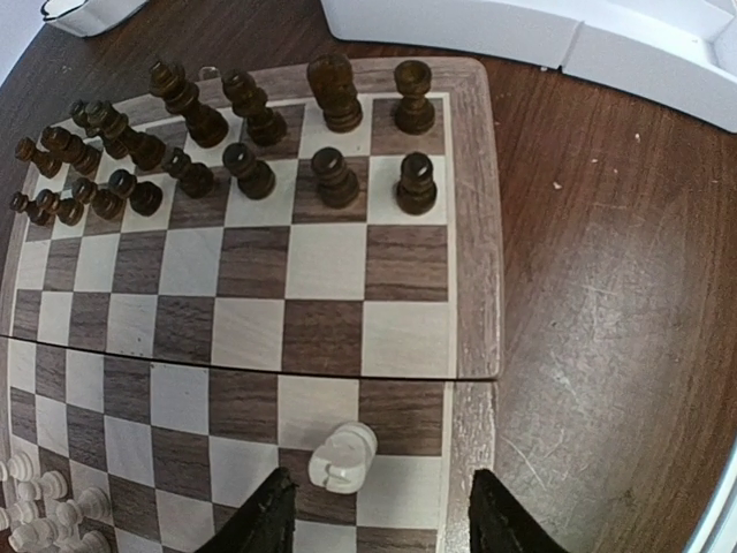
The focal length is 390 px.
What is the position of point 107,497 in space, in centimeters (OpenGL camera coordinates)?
(-13.3, -10.2, -13.8)

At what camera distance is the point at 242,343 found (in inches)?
5.65

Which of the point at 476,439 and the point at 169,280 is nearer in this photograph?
the point at 476,439

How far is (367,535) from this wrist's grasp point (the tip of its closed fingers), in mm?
53

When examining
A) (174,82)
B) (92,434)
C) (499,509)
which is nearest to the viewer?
(499,509)

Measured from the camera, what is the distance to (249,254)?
150mm

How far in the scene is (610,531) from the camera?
0.14 m

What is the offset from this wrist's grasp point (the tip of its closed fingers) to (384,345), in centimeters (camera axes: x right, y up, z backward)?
(0.1, 3.3, -4.5)

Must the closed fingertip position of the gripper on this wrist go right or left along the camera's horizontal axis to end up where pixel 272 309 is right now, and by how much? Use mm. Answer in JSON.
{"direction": "left", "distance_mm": 42}

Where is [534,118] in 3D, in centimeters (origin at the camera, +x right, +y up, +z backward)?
(8.0, 8.7, -17.5)

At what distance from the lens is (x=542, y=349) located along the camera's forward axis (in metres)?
0.16

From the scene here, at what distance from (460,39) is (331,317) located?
159 millimetres

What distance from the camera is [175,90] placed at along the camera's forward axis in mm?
124

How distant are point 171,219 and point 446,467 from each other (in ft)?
0.51

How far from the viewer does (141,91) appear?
8.13 inches

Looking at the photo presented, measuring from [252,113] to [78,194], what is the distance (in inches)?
3.61

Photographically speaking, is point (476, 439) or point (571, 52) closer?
point (476, 439)

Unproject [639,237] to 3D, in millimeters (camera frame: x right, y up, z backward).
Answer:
(127, 25, -159)

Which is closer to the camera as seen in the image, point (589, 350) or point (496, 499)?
point (496, 499)

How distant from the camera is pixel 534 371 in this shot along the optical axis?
0.508ft

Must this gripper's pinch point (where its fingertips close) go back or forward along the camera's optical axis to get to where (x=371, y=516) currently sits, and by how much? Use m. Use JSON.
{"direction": "forward", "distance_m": 0.035}

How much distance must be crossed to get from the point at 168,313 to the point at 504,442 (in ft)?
0.51

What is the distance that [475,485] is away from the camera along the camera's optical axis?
0.09 metres

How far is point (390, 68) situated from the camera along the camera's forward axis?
16.0cm

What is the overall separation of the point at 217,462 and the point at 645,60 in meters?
0.28

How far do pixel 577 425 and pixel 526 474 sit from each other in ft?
0.10

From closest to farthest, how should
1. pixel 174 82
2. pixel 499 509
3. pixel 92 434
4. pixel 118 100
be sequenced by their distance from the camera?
pixel 499 509, pixel 174 82, pixel 92 434, pixel 118 100
